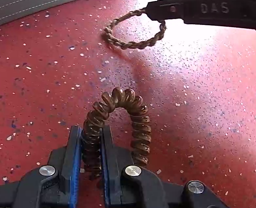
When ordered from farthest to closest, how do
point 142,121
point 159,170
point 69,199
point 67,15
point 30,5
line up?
point 67,15 → point 30,5 → point 159,170 → point 142,121 → point 69,199

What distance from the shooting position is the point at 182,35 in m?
0.231

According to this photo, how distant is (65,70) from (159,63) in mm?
91

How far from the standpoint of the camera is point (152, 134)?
0.158 m

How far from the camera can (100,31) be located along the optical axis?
19.9 centimetres

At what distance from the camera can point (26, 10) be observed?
17.9cm

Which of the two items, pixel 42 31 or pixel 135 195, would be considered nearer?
pixel 135 195

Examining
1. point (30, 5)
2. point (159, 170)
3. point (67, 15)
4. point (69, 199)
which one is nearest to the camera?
point (69, 199)

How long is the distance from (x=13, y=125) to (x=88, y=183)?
0.224 ft

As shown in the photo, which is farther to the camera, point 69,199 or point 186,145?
point 186,145

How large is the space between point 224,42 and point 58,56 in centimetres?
21.7

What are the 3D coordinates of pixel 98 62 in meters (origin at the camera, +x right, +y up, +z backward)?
(-0.027, 0.038, -0.179)

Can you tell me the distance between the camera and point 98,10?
21.7 centimetres

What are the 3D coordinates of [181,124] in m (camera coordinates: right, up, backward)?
(0.046, -0.018, -0.169)

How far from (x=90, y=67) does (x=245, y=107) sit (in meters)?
0.172

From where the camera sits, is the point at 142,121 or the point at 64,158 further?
the point at 142,121

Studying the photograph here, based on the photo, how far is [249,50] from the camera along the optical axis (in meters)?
0.260

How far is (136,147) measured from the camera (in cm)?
11.8

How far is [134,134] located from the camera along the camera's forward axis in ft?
0.394

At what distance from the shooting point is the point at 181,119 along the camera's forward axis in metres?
0.171

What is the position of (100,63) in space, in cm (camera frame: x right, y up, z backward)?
(-2.5, 3.6, -17.8)

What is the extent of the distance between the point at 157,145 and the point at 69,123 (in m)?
0.069
